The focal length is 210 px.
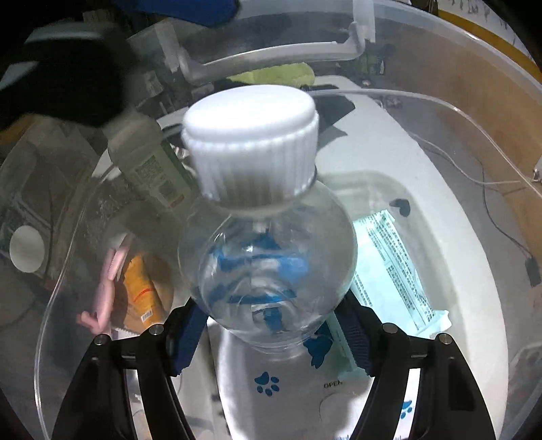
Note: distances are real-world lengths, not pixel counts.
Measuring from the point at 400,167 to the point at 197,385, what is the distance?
331mm

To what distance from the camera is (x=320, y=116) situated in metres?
0.300

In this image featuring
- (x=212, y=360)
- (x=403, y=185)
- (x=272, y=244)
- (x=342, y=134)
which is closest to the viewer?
(x=272, y=244)

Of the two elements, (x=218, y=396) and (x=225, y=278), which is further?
(x=218, y=396)

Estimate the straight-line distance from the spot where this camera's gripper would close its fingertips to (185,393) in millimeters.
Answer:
131

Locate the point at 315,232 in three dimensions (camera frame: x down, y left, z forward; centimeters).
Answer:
(0.0, -1.6, 7.8)

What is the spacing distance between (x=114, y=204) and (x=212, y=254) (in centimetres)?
32.2

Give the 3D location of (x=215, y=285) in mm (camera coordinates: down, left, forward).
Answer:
(21, 23, 81)

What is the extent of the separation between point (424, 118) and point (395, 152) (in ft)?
2.047

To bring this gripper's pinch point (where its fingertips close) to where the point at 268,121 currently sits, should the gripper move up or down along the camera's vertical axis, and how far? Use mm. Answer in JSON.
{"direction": "up", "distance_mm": 61}

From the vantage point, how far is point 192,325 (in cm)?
8.3

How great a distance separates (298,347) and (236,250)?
0.107 metres

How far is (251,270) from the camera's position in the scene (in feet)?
0.252

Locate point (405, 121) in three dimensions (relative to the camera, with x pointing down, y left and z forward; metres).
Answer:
(-0.397, -0.470, 0.558)

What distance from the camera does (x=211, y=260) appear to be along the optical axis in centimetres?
8.0

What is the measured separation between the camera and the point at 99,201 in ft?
0.976

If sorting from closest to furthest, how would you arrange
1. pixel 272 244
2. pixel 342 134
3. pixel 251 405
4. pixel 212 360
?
1. pixel 272 244
2. pixel 251 405
3. pixel 212 360
4. pixel 342 134

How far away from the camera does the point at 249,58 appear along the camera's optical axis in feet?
0.385

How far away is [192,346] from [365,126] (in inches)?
13.70

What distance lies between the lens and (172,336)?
2.71 inches

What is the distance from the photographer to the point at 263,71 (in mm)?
297

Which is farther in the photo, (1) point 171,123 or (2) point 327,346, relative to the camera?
(1) point 171,123

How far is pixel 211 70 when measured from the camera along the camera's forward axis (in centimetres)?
12.3

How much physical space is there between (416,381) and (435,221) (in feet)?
0.562

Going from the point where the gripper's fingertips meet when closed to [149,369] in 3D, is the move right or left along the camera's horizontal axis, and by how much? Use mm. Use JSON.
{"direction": "left", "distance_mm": 43}

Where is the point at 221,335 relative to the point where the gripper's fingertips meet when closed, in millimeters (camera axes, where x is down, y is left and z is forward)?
(47, 43, 24)

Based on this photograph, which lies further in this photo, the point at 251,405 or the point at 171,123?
the point at 171,123
